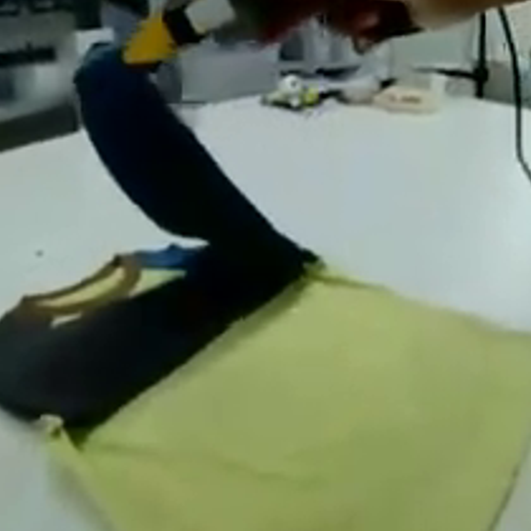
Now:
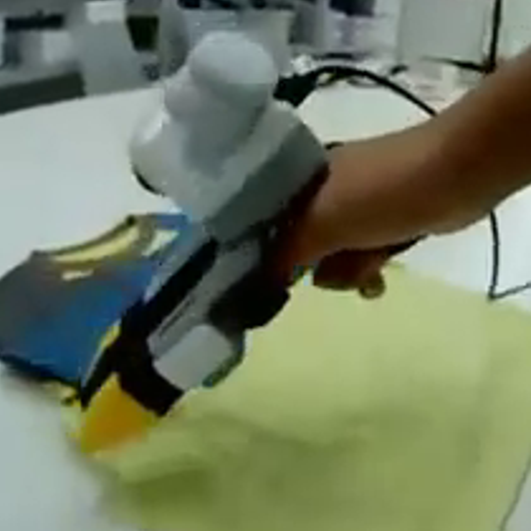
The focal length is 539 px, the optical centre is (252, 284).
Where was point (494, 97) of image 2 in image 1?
moved
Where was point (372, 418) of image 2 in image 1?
[355, 448]
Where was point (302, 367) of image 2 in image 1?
[286, 401]
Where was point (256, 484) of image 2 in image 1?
[240, 519]
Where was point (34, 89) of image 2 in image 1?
[28, 124]
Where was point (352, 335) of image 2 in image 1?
[339, 358]
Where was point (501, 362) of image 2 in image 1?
[487, 383]
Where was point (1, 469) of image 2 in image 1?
out of view
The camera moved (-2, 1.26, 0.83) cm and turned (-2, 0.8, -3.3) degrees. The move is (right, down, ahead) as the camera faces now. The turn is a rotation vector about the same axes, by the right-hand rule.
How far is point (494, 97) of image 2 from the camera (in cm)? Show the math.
Match in image 1: it moved, so can't triangulate
Depth ≈ 21.1 cm
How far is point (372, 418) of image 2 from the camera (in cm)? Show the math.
Match in image 1: (355, 448)
Lens distortion: too large to triangulate
Depth ≈ 32.8 cm
